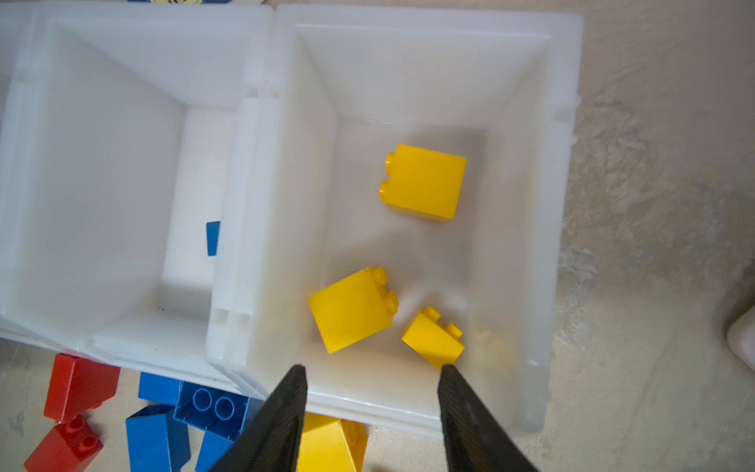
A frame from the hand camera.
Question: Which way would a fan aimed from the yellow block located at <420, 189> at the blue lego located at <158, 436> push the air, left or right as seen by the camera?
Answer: left

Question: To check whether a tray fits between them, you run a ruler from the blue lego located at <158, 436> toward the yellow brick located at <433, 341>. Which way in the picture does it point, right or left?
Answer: right

